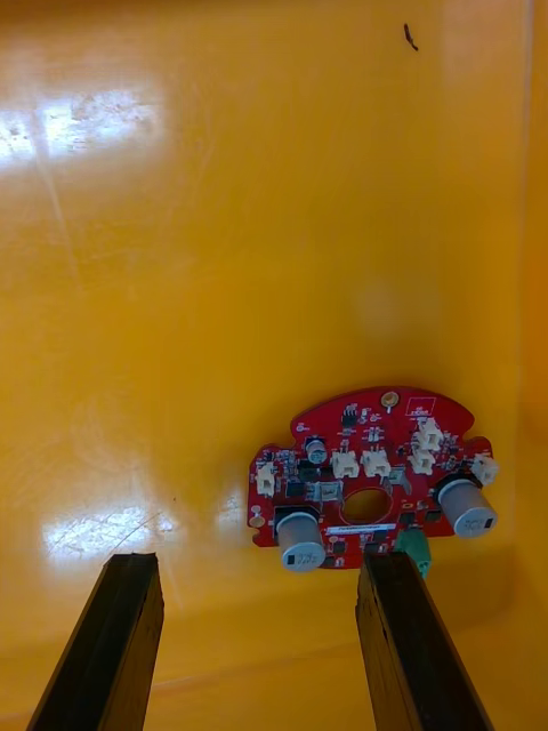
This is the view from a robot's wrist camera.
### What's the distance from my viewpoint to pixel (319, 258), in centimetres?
Approximately 14.7 centimetres.

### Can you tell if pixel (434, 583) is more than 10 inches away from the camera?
No.

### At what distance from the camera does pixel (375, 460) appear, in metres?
The depth is 0.154 metres.

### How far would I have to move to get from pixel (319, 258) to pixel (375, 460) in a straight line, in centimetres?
It comes to 7.1 centimetres.

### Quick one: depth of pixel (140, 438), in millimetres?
Depth: 161 millimetres.

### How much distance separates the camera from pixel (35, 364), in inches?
The depth is 5.9 inches.

